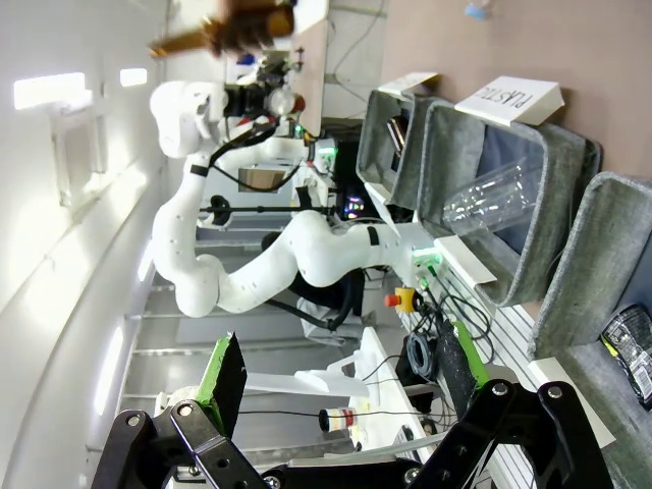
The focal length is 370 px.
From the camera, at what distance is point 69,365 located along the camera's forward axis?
2.31 metres

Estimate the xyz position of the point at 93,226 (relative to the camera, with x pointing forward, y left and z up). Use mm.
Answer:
(2957, 2065, 265)

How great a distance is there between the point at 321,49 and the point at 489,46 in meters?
1.29

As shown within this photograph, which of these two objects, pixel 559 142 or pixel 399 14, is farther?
pixel 399 14

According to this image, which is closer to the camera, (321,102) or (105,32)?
(321,102)

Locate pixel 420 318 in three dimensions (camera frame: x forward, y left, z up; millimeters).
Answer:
(1056, -296, -184)

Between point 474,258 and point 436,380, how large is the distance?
598mm

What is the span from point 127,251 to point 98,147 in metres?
1.38

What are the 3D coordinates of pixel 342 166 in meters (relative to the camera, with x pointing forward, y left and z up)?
(1.846, -0.118, 0.452)

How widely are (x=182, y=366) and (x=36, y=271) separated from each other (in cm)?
197.5

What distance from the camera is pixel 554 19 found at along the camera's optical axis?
0.33 meters

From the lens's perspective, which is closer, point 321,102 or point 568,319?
point 568,319

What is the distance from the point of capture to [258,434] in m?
2.84

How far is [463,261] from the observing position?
488mm

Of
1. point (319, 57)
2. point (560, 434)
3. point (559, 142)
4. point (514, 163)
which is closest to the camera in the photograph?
point (560, 434)

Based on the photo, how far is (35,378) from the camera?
1757mm

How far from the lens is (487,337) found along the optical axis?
2.456ft

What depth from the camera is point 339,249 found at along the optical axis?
33.94 inches

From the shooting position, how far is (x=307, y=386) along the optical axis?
3.236 feet

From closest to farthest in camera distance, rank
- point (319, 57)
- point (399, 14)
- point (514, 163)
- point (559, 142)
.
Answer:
point (559, 142) → point (514, 163) → point (399, 14) → point (319, 57)

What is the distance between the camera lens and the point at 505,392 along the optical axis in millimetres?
92

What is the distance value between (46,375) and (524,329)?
2682mm

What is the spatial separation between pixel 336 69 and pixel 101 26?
296.9 cm
